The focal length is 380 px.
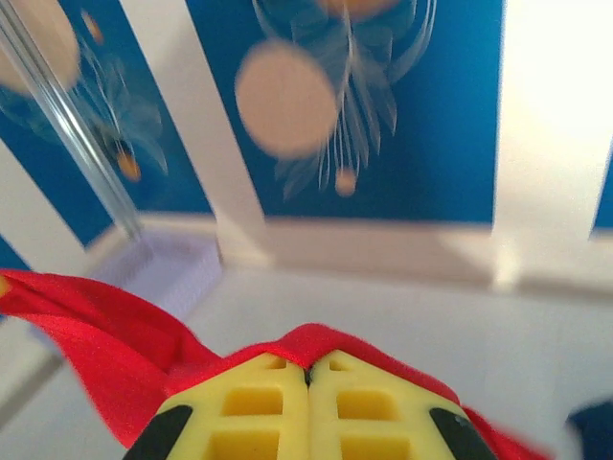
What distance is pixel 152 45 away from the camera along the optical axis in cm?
60.9

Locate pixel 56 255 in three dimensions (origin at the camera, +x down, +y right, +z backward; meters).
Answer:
(0.054, -0.528, -0.796)

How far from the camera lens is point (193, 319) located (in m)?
0.768

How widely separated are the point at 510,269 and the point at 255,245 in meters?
0.494

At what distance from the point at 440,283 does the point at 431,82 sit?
362 mm

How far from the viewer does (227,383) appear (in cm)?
7.1

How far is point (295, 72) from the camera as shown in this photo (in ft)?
1.788

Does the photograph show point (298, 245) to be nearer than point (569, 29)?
No

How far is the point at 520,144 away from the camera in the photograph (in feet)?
1.603

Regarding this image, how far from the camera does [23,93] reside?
723 mm

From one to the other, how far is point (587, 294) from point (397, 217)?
317 millimetres

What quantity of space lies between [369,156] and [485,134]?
0.165m

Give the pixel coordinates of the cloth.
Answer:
(86, 316)

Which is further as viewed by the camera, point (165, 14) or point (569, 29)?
point (165, 14)

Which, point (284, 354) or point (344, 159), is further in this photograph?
point (344, 159)

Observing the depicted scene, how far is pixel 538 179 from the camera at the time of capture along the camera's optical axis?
19.98 inches

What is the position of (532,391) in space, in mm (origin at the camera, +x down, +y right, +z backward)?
(215, 304, -498)

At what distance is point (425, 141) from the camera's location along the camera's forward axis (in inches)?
21.03
